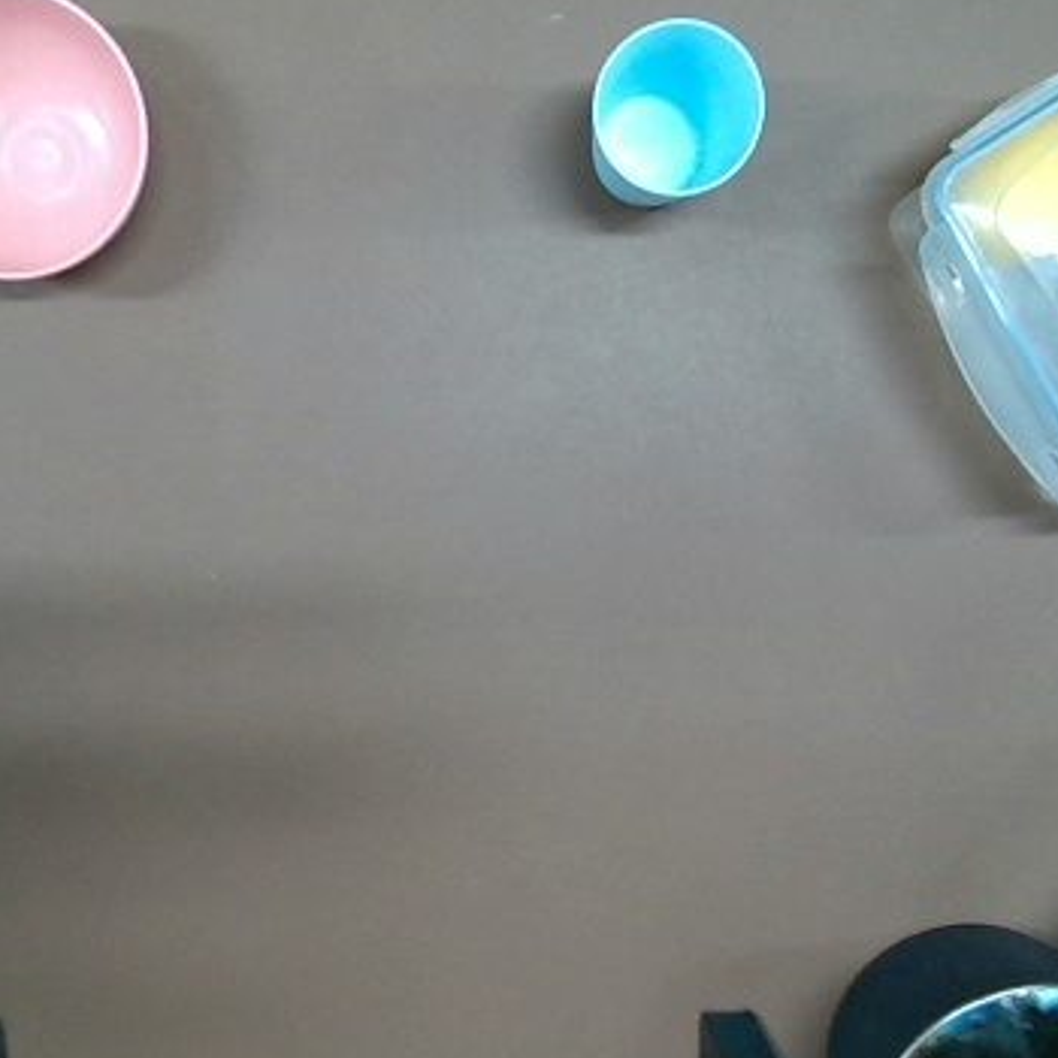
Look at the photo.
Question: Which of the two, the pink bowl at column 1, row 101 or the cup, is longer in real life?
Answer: The pink bowl.

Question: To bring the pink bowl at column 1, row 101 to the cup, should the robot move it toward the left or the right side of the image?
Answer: Right.

